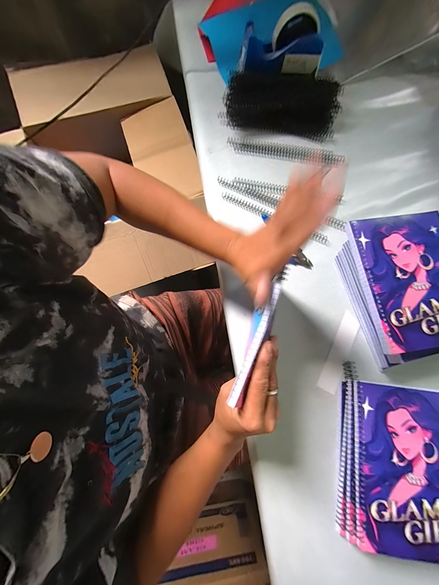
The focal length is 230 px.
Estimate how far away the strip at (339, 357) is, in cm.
36.6
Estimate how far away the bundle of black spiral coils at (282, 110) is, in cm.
45.0
